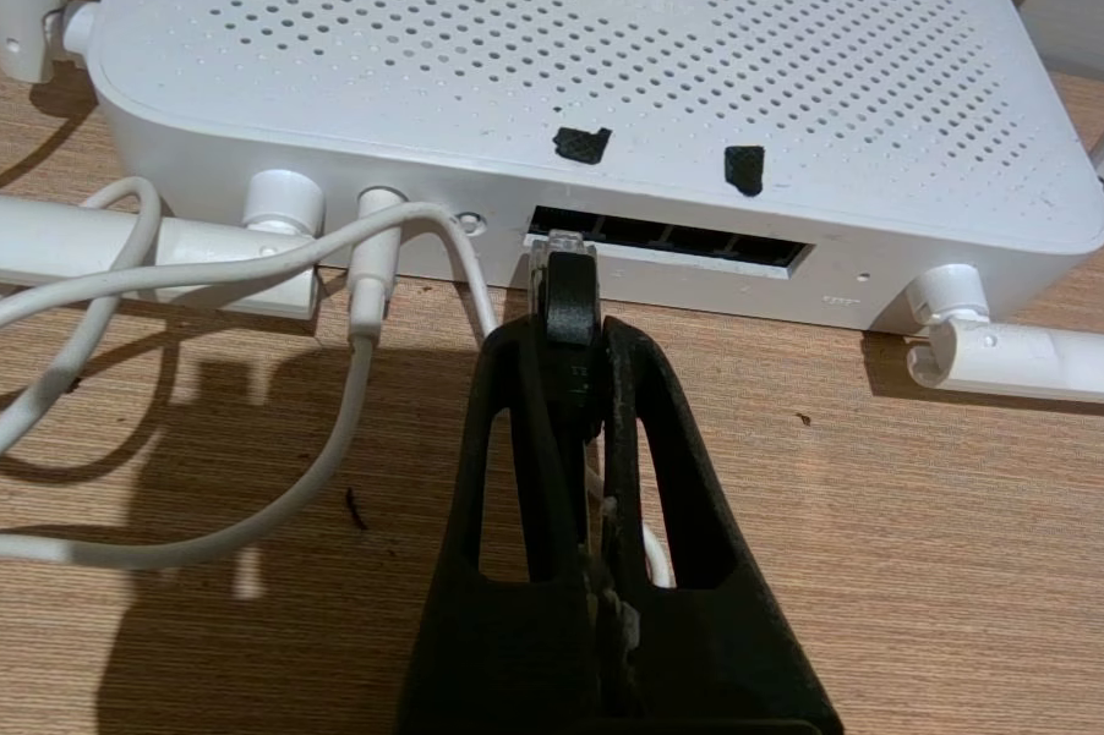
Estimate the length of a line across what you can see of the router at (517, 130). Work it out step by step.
Physical span: about 20.2 cm
Endpoints: (113, 130), (1074, 130)
Span in pixels = 1074 - 113 = 961 px
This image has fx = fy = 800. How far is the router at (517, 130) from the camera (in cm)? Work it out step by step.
Depth = focal length * physical span / span in pixels = 800 * 20.2 / 961 = 16.8 cm
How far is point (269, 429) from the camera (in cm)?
15.2
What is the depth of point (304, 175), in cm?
14.6
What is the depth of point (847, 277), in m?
0.17
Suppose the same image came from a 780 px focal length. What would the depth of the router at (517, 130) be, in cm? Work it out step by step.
Depth = focal length * physical span / span in pixels = 780 * 20.2 / 961 = 16.4 cm
